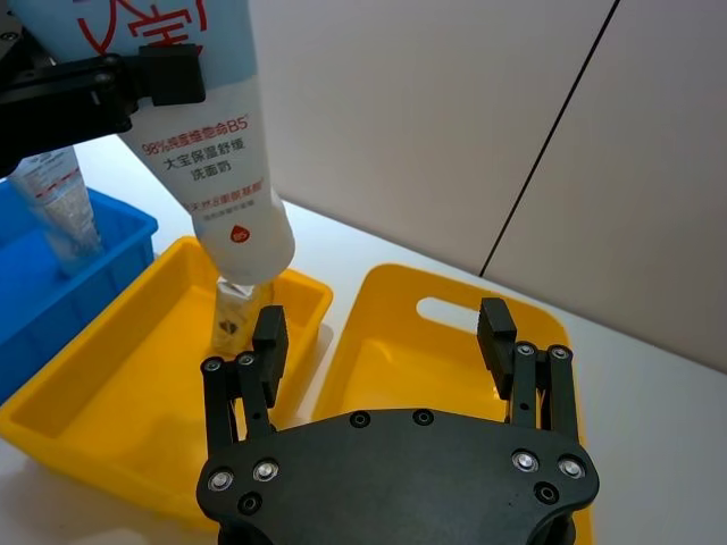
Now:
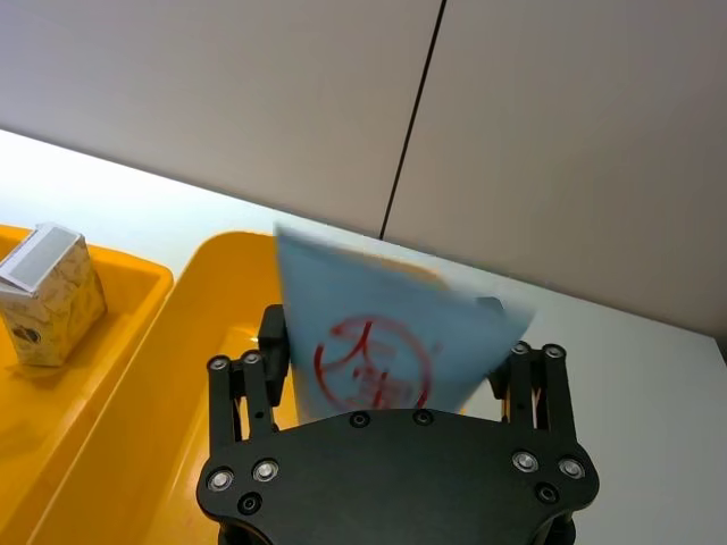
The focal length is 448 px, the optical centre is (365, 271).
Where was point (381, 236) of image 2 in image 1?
[481, 274]
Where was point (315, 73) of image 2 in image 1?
[451, 138]
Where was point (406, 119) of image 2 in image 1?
[523, 181]
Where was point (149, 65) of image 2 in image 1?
[310, 118]
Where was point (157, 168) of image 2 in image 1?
[294, 198]
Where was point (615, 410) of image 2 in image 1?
[691, 453]
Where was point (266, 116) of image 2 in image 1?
[400, 167]
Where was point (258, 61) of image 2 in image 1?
[404, 125]
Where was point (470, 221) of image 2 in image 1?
[565, 270]
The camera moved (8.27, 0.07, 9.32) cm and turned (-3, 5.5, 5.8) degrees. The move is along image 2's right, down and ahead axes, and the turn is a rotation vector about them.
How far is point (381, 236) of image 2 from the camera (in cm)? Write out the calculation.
In image 1: (481, 274)
Lens distortion: small
Corrected for the turn = (481, 274) rotated by (3, -5.5, -5.8) degrees = (435, 241)
Shift in x = 435 - 381 = 54 px
Pixels from centre = 435 - 365 = 70 px
Depth = (focal length · move right - pixels from centre · move ahead) / shift = (448 · 8.27 - 70 · 9.32) / 54 = (3704.96 - 652.4) / 54 = 3052.56 / 54 = 56.5 cm
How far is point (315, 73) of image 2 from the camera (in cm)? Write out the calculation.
In image 1: (451, 138)
Lens distortion: small
Corrected for the turn = (451, 138) rotated by (3, -5.5, -5.8) degrees = (393, 108)
Shift in x = 393 - 315 = 78 px
Pixels from centre = 393 - 365 = 28 px
Depth = (focal length · move right - pixels from centre · move ahead) / shift = (448 · 8.27 - 28 · 9.32) / 78 = (3704.96 - 260.96) / 78 = 3444 / 78 = 44.2 cm
